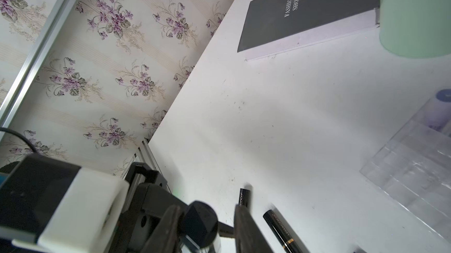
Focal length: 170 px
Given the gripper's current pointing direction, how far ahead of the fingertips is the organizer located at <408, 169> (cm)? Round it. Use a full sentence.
The approach-axis offset between the TCP and the organizer located at <408, 169> is 11cm.

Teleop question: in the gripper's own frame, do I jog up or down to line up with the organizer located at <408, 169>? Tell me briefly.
It's down in the gripper's frame.

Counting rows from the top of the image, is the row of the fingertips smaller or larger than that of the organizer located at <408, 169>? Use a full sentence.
The row number is larger for the fingertips.

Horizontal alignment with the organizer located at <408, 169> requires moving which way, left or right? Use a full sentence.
For alignment with the organizer located at <408, 169>, the direction of travel is right.

